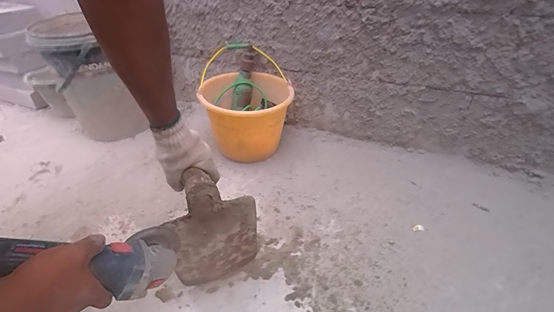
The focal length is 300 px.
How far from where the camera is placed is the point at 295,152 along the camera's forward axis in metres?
1.014

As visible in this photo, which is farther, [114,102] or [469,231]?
[114,102]

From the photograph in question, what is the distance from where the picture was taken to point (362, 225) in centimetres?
73.1

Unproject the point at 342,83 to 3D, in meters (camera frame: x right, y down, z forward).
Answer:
(0.199, -0.221, 0.920)

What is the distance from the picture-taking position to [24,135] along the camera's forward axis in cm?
110.8

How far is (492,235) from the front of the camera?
2.323 feet

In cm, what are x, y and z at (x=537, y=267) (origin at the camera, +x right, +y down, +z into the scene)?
(56.3, 24.0, 64.3)

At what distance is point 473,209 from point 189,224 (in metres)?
0.711

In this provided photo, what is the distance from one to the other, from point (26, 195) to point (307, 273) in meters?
0.812

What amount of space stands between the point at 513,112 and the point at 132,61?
0.908 metres

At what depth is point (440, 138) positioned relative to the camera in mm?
902

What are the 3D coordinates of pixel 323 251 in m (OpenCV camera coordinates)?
(0.105, 0.218, 0.682)

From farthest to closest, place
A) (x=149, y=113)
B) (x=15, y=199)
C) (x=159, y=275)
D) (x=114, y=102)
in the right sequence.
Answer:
(x=114, y=102) > (x=15, y=199) > (x=149, y=113) > (x=159, y=275)

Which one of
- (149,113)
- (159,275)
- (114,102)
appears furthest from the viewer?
(114,102)

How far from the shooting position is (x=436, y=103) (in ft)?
2.772

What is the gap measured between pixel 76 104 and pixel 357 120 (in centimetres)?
93.1

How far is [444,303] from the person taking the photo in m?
0.584

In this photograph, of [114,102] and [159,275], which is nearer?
[159,275]

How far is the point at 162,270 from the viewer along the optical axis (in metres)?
0.442

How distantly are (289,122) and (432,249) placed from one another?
613 millimetres

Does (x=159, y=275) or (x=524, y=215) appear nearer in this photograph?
(x=159, y=275)

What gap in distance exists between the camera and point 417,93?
2.781 ft

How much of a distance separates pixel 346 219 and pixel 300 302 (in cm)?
24.1
